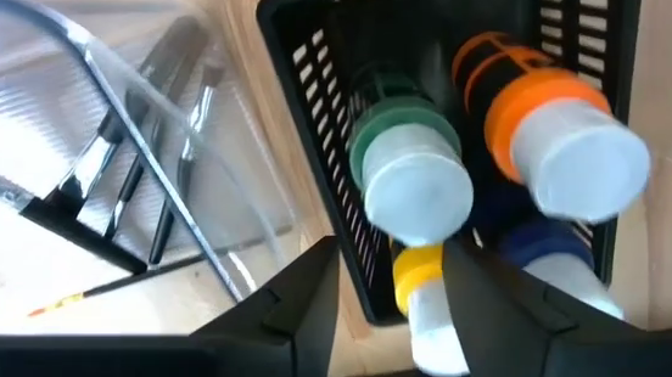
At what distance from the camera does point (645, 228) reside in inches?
8.51

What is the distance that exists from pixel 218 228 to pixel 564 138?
190mm

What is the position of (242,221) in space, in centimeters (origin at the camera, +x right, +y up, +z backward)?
(-5.3, -1.9, -23.0)

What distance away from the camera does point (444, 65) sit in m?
0.172

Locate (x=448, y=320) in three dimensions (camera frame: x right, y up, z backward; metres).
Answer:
(0.037, -0.043, -0.126)

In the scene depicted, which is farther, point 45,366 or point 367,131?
point 367,131

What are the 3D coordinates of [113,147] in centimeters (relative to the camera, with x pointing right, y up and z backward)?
(-10.9, 2.0, -19.9)

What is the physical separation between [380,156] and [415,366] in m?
0.251

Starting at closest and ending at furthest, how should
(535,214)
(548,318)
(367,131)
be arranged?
(548,318)
(367,131)
(535,214)

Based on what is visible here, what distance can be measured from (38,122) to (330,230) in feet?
0.522

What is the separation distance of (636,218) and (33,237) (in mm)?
355

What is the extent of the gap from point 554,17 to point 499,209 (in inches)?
3.04

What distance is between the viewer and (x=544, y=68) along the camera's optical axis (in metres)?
0.113

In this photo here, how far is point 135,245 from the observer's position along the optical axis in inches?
9.44

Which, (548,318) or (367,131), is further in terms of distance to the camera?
(367,131)

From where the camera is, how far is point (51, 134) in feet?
0.678

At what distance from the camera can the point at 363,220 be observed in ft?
0.579

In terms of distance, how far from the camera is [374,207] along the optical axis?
0.322 feet

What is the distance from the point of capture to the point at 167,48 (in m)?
0.178

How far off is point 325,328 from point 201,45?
144 mm

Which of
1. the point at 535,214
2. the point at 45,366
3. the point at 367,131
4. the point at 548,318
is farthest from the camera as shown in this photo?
the point at 535,214

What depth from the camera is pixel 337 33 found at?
0.167 meters

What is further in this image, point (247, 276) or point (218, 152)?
point (247, 276)
